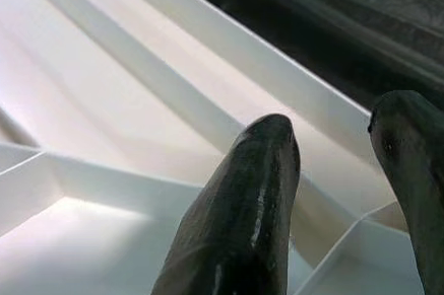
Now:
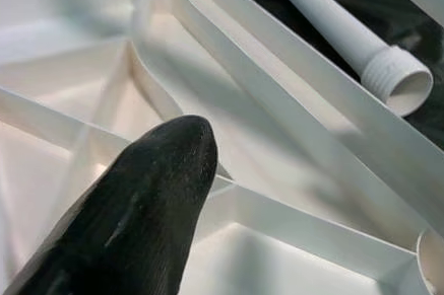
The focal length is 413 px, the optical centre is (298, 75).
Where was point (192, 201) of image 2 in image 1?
on the gripper
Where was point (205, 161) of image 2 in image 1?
on the gripper
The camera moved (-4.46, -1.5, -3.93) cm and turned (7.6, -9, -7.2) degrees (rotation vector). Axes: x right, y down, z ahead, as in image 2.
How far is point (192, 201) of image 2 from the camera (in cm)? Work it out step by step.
In image 1: it moves with the camera, so can't triangulate
Estimated depth ≈ 8.6 cm
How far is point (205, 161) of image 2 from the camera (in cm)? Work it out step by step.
In image 1: it moves with the camera, so can't triangulate
Estimated depth ≈ 9.5 cm
